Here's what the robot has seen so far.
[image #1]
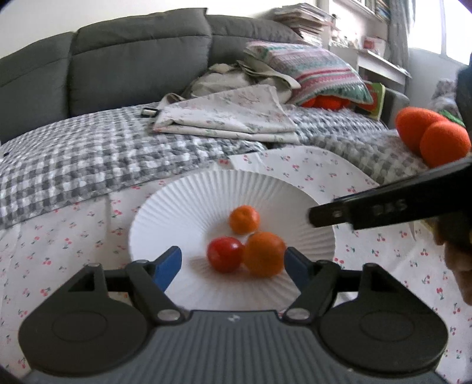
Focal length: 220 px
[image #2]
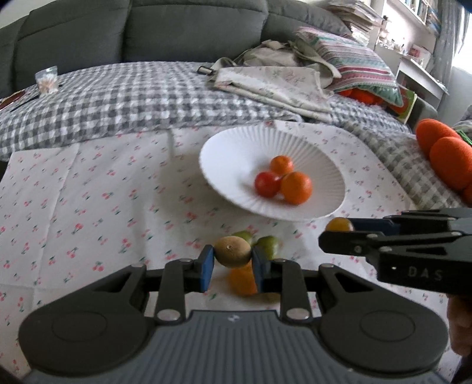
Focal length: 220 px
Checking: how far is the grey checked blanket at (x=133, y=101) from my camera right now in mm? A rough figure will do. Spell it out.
Three hundred eighty-one millimetres.
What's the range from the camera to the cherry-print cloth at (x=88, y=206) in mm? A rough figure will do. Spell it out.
Two hundred fifty-three millimetres.
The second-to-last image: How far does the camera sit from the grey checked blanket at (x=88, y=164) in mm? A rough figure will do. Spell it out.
Three hundred thirteen millimetres.
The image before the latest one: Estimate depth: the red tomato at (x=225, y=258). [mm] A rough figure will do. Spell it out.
Two hundred one millimetres.
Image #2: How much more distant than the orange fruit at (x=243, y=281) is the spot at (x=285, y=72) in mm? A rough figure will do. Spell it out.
Three hundred seventy-two millimetres.
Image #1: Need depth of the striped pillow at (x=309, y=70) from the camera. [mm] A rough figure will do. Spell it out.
Five hundred fifty-three millimetres.
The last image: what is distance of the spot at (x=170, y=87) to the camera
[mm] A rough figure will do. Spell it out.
Four hundred thirty-seven millimetres.
